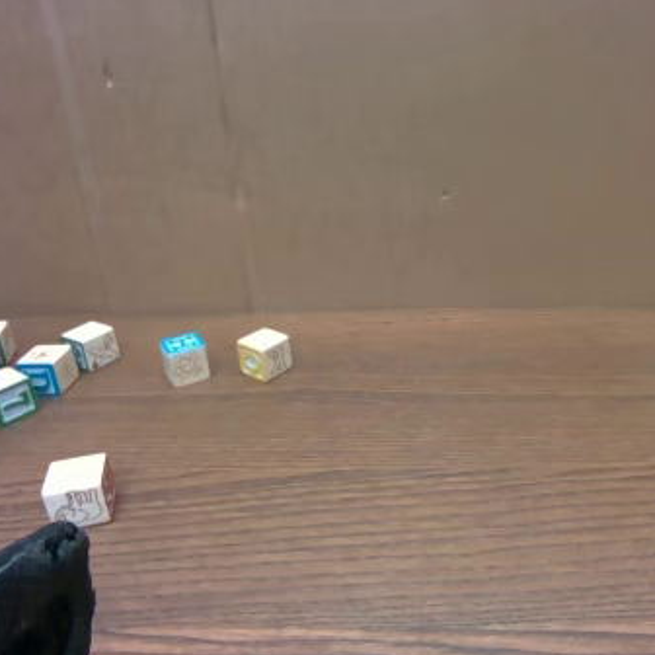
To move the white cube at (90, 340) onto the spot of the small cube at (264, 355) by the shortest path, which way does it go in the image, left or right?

Right.

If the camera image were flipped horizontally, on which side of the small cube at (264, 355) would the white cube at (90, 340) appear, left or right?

Right.

